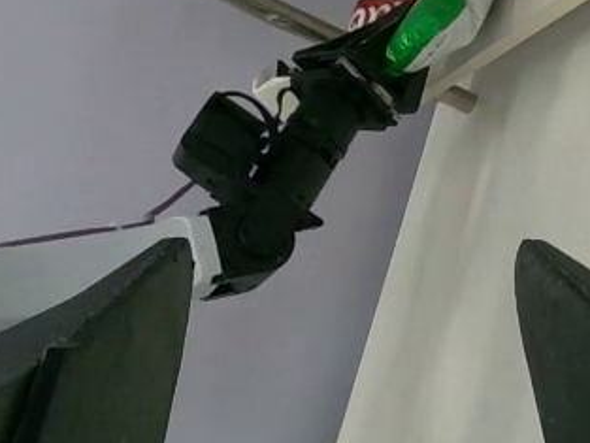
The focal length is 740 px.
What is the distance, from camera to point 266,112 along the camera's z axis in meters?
0.663

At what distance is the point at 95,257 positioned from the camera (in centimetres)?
51.4

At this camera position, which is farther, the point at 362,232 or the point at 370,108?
the point at 362,232

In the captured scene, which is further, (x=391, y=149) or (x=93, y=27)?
(x=391, y=149)

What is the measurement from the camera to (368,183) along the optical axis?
0.903m

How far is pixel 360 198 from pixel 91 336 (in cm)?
80.6

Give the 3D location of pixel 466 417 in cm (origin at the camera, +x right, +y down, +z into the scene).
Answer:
(13.4, 15.3, 57.9)

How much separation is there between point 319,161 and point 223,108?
89 mm

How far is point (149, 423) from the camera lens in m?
0.128

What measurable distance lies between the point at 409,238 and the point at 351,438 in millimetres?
220

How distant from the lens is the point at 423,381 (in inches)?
26.38

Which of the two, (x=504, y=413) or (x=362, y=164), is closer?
(x=504, y=413)

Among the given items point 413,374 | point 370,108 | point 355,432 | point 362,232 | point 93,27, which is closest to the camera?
point 370,108

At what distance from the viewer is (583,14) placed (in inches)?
24.40

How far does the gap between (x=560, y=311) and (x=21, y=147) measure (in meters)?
0.768

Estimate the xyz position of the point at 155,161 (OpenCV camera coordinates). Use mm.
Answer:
(-154, -68, 837)

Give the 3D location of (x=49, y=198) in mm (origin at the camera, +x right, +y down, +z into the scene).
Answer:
(-258, -25, 805)

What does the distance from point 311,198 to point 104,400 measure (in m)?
0.504

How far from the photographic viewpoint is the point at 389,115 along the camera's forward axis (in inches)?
24.46

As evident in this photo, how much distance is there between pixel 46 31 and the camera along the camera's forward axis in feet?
2.679

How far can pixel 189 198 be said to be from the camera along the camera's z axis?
84.5 cm

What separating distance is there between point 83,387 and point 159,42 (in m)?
0.793

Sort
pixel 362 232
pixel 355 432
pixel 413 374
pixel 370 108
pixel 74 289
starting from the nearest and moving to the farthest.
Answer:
pixel 74 289 → pixel 370 108 → pixel 413 374 → pixel 355 432 → pixel 362 232
